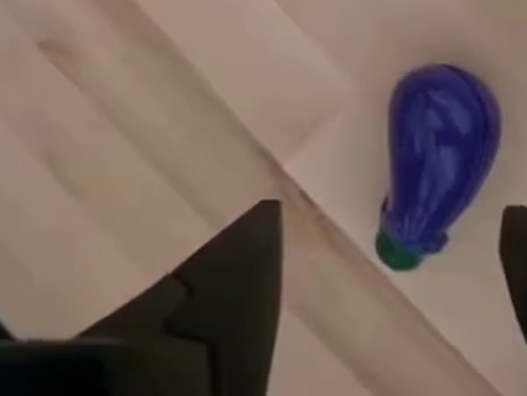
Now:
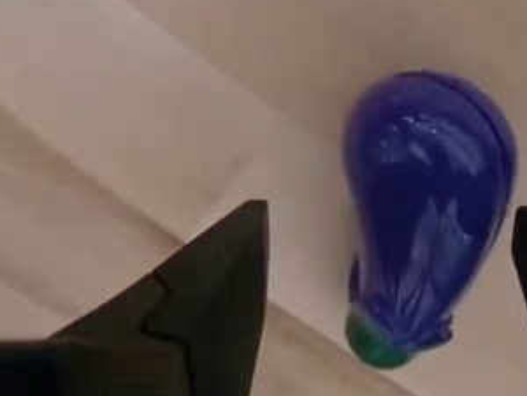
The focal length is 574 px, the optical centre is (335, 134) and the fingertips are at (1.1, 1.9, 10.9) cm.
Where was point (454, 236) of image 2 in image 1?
[445, 180]
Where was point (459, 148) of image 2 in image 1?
[460, 123]
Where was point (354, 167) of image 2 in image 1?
[392, 128]
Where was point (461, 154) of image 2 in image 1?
[461, 127]
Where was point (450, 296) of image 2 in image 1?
[442, 217]
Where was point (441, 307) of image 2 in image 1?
[437, 222]
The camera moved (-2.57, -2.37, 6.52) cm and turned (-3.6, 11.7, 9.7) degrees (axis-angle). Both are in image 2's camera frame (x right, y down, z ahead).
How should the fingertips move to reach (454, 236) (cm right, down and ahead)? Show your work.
In image 1: (445, 180)
Lens distortion: small
Without the rotation = (445, 180) rotated by (3.6, -11.7, -9.7) degrees = (330, 134)
Parallax in x = 330 - 454 = -124 px
Pixels from centre = 330 - 335 = -5 px
Depth = (focal length · move right - pixels from centre · move ahead) / parallax = (574 · (-2.57) - (-5) · 6.52) / (-124) = (-1475.18 - (-32.6)) / (-124) = -1442.58 / (-124) = 11.6 cm
Right of the camera = (x - centre x) · depth / focal length = (454 - 335) · 11.6 / 574 = 2.4 cm
Down from the camera = (y - centre y) · depth / focal length = (236 - 134) · 11.6 / 574 = 2.1 cm
Offset = (right, down, depth) - fingertips = (2.4, 2.1, 11.6) - (1.1, 1.9, 10.9) = (1.3, 0.2, 0.7) cm
Would closing now pinch that exact spot? maybe
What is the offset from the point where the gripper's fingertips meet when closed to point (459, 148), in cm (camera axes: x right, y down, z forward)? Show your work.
In image 1: (460, 123)
Lens distortion: small
Without the rotation = (460, 123) rotated by (3.6, -11.7, -9.7) degrees = (335, 77)
Parallax in x = 335 - 459 = -124 px
Pixels from centre = 335 - 335 = 0 px
Depth = (focal length · move right - pixels from centre · move ahead) / parallax = (574 · (-2.57) - 0 · 6.52) / (-124) = (-1475.18 - 0) / (-124) = -1475.18 / (-124) = 11.9 cm
Right of the camera = (x - centre x) · depth / focal length = (459 - 335) · 11.9 / 574 = 2.6 cm
Down from the camera = (y - centre y) · depth / focal length = (148 - 134) · 11.9 / 574 = 0.3 cm
Offset = (right, down, depth) - fingertips = (2.6, 0.3, 11.9) - (1.1, 1.9, 10.9) = (1.5, -1.6, 1.0) cm
Would closing now pinch that exact spot? maybe
